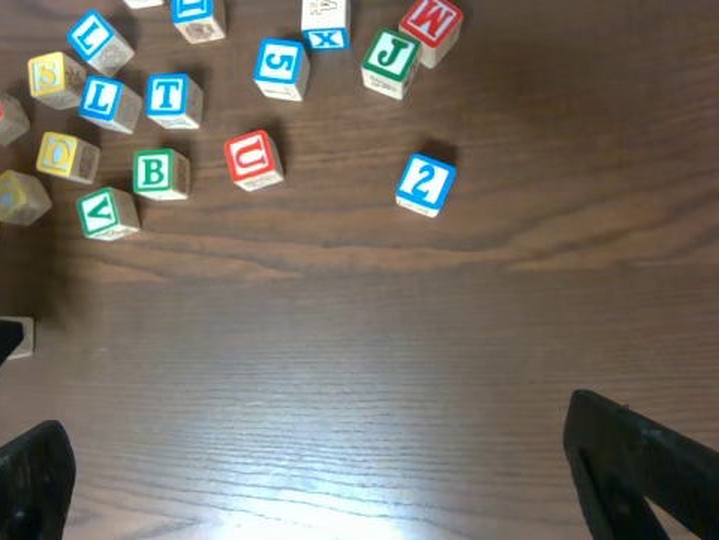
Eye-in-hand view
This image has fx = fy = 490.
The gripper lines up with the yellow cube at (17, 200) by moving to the left.
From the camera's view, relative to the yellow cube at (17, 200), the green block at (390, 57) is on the right.
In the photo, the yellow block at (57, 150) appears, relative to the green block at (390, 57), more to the left.
